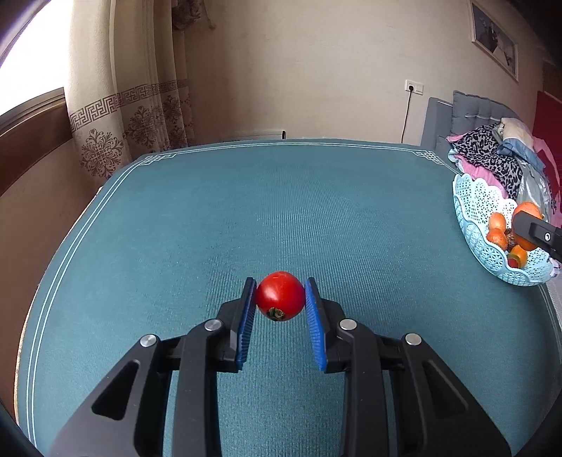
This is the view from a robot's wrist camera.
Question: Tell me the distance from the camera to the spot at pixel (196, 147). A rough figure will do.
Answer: 0.44 meters.

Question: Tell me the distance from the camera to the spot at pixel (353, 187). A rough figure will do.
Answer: 0.30 meters.

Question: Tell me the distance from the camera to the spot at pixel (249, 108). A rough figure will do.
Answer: 1.20 meters.

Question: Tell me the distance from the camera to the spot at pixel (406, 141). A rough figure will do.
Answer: 1.39 meters.

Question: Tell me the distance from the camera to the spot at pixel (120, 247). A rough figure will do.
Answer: 0.21 meters.

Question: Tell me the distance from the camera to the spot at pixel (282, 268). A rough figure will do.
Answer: 0.20 meters.

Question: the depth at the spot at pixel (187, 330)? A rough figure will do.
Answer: 0.15 meters.

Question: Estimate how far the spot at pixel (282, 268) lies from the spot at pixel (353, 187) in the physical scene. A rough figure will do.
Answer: 0.18 meters.

